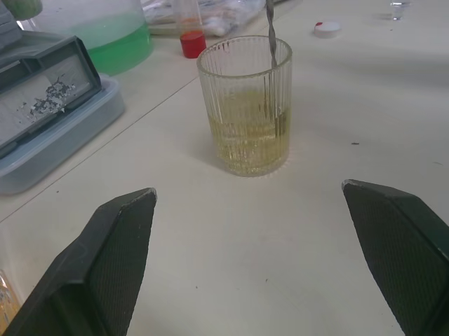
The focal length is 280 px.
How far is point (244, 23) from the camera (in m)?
0.44
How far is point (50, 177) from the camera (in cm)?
27.9
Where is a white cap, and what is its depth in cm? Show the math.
Position in the image: (325, 29)
Opposite edges: (314, 30), (340, 30)
Size in the image = 340 - 314 = 26 px
Real size: about 3.6 cm
Distance from the camera = focal length * real size / size in the image = 280 * 3.6 / 26 = 38.8 cm
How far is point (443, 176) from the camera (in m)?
0.20
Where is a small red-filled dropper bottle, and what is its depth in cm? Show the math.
Position in the image: (191, 38)
Opposite edges: (178, 30), (201, 25)
Size in the image = sqrt((201 - 178)^2 + (30 - 25)^2) = 24 px
Real size: about 3.4 cm
Distance from the camera = focal length * real size / size in the image = 280 * 3.4 / 24 = 39.7 cm
